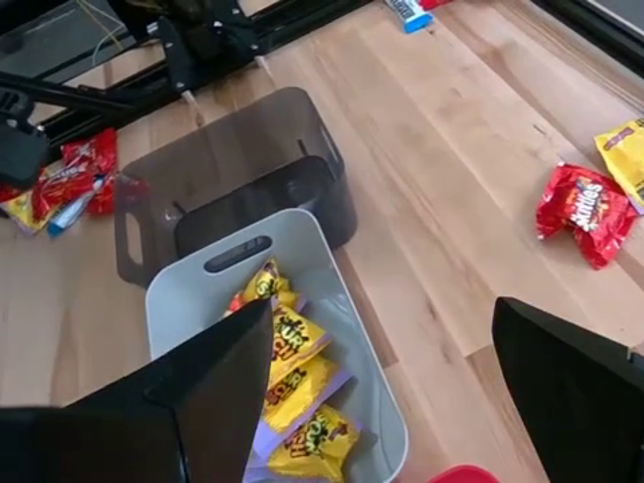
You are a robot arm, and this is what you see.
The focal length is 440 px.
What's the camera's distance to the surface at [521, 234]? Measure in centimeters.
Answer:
34.5 centimeters
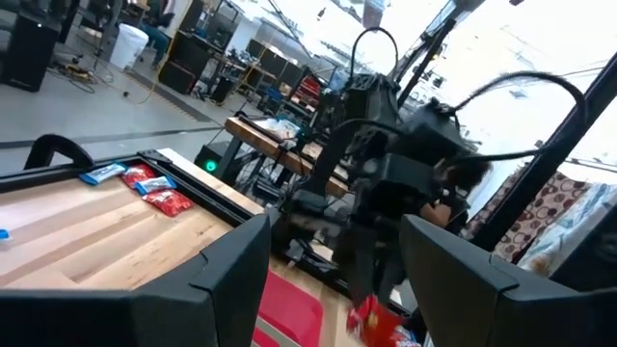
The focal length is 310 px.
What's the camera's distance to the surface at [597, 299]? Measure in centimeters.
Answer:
4.2 centimeters
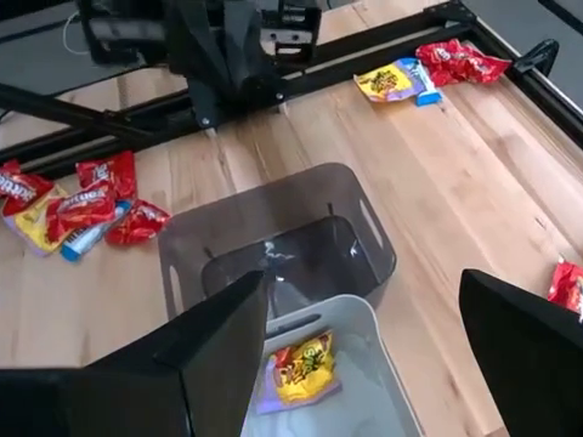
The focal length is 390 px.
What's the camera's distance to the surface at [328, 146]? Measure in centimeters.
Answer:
51.4 centimeters
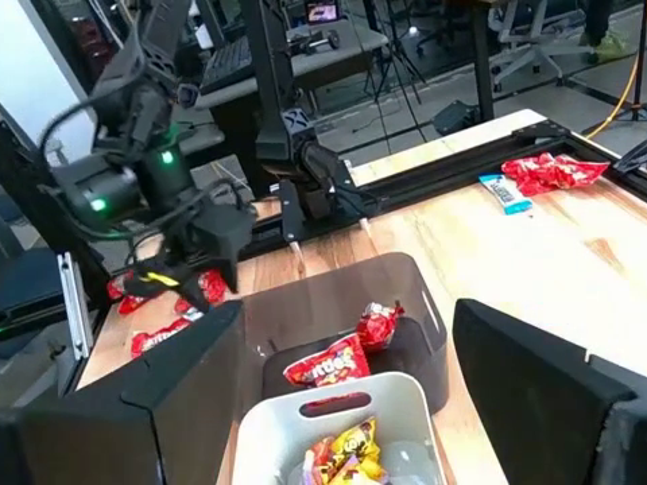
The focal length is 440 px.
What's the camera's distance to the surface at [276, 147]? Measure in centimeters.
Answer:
56.8 centimeters
